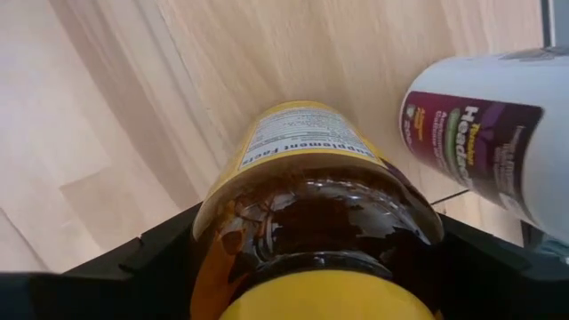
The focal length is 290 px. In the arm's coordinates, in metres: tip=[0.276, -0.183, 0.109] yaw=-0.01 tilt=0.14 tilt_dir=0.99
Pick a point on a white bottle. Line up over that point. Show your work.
White bottle: pixel (484, 115)
Going straight down, the gripper lands at: (286, 149)
Gap right in the picture ≈ 0.063 m
Gap up in the picture ≈ 0.036 m
Picture right, in the arm's axes = (cos(yaw), sin(yaw)) = (cos(-0.01), sin(-0.01)) = (1.000, -0.010)
Picture up, in the arm's axes = (-sin(yaw), cos(yaw)) = (0.010, 1.000)
Move = gap right × picture right + gap up × picture up = 0.063 × (1.000, -0.010) + 0.036 × (0.010, 1.000) = (0.063, 0.035) m
Goal = tip + move = (0.276, -0.183) + (0.063, 0.035) = (0.339, -0.148) m
Length of the move = √(0.063² + 0.035²) = 0.072 m
Lined up before moving (within 0.02 m)? 0.072 ≥ 0.02, so no
